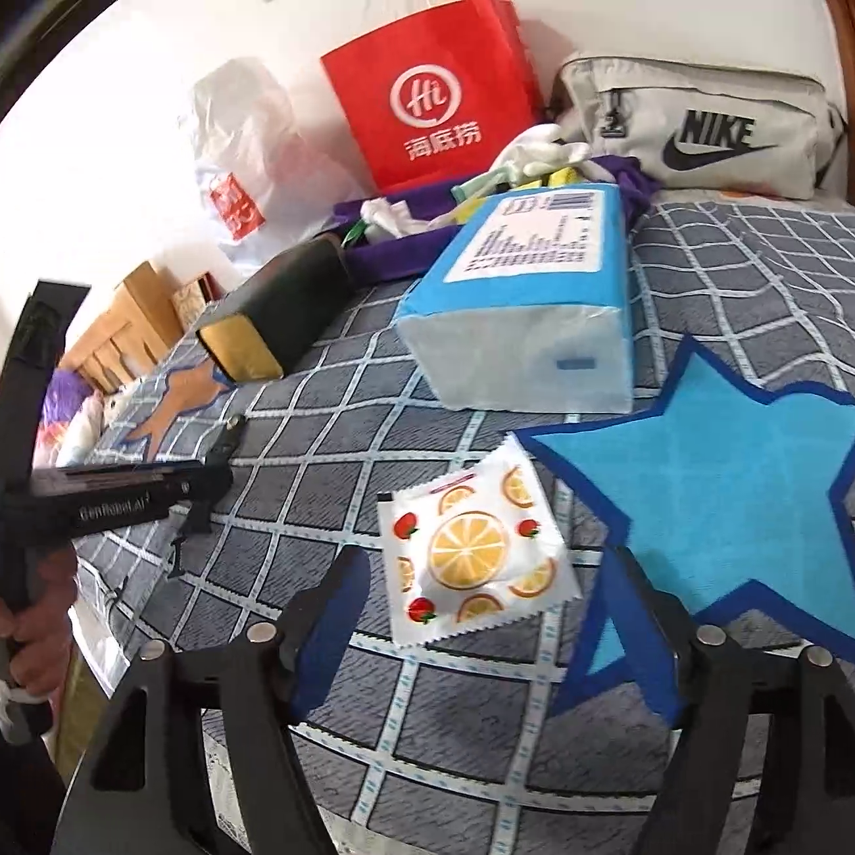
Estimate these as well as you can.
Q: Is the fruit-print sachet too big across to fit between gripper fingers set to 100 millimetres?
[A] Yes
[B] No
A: [B]
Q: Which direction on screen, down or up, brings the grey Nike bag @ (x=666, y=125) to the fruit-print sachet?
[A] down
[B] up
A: [A]
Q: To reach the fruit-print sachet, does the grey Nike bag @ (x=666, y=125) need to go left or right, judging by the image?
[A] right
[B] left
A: [B]
